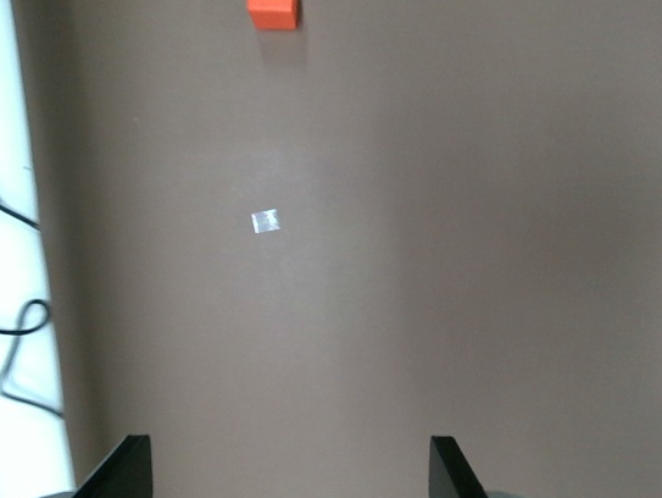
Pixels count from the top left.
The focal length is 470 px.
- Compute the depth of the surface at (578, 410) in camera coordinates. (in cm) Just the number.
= 57.2
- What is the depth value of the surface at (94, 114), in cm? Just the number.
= 56.5
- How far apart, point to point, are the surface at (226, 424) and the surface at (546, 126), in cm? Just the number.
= 52.8
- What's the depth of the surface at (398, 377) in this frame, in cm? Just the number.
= 57.4
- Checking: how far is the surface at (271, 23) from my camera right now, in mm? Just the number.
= 546
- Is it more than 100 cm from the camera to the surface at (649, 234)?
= No.
